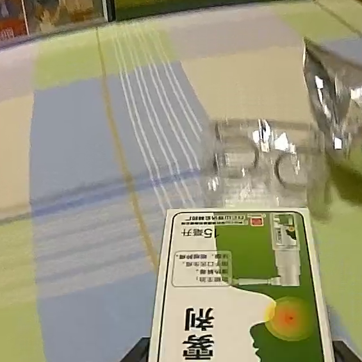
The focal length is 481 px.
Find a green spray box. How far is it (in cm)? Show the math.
Pixel: (245, 337)
Edge pixels: (149, 349), (332, 351)
Size in the image = sqrt((332 - 149)^2 + (351 - 349)^2) = 183 px
True size: about 4.6 cm
Distance = focal length * true size / size in the image = 481 * 4.6 / 183 = 12.1 cm
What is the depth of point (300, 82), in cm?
42.7
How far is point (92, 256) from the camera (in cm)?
27.1
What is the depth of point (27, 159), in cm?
33.8
